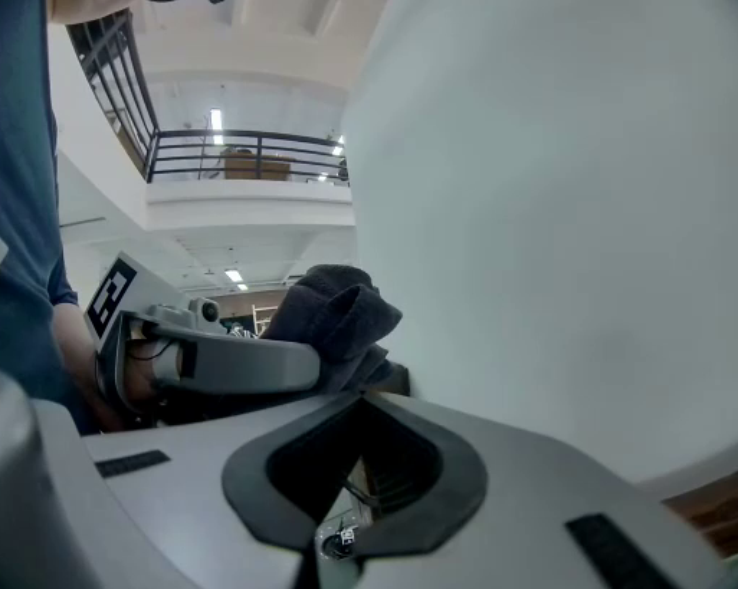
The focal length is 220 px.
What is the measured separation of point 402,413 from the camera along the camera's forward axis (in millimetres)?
83

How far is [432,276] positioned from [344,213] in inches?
96.39

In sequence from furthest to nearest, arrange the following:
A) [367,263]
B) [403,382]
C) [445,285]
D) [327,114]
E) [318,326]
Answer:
[327,114] > [367,263] > [403,382] > [445,285] > [318,326]

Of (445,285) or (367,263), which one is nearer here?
(445,285)

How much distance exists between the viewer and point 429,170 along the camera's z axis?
0.357 meters

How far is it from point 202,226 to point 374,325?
2.631 m

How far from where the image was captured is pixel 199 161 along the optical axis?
215.1cm

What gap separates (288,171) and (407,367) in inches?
112.87

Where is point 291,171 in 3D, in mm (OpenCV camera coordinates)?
(-1001, -1580, 2485)

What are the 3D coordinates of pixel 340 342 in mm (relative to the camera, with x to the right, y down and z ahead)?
(-15, 25, 111)

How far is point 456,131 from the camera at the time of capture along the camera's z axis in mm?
291

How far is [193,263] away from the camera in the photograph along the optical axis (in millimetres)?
3170

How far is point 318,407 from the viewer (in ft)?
0.288

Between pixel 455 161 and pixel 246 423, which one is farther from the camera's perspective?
pixel 455 161

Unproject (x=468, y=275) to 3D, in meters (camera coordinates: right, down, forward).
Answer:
(0.156, -0.030, 0.324)

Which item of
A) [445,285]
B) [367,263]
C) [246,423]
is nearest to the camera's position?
[246,423]

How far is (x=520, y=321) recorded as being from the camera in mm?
258

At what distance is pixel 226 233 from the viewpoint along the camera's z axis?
7.656 ft

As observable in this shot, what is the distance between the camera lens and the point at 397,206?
1.472 feet

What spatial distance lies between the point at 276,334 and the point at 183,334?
0.164 ft

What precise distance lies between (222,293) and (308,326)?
17.643 ft

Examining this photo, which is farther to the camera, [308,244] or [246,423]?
[308,244]

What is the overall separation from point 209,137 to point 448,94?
11.173 feet
